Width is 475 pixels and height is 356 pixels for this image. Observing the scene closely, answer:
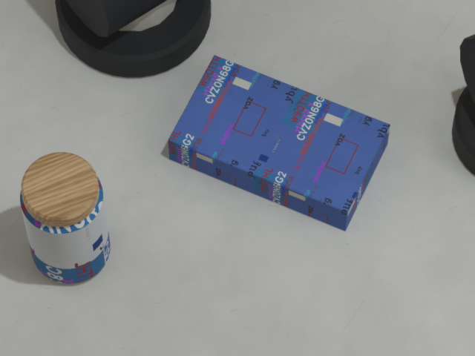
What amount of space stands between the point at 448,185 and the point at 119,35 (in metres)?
0.316

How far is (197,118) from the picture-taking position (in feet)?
5.509

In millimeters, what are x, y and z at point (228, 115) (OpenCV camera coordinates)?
(-8, -54, 1680)

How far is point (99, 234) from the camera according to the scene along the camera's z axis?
1596 millimetres

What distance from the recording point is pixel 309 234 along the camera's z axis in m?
1.669

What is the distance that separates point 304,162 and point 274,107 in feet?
0.197

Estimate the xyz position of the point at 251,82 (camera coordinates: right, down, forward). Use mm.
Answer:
(13, -83, 1695)

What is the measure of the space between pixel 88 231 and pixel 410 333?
28.3 cm

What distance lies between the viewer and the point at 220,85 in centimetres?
169.4

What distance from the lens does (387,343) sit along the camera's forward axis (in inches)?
63.87

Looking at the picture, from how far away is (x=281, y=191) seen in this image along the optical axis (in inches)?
65.29

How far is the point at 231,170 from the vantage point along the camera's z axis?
1.667 meters

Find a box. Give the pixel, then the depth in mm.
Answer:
(279, 142), 1668 mm

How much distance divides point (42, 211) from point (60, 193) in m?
0.021

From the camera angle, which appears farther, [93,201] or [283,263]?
[283,263]

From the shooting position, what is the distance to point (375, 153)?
5.456 ft

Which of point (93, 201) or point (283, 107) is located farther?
point (283, 107)

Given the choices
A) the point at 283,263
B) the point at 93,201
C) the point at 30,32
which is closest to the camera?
the point at 93,201
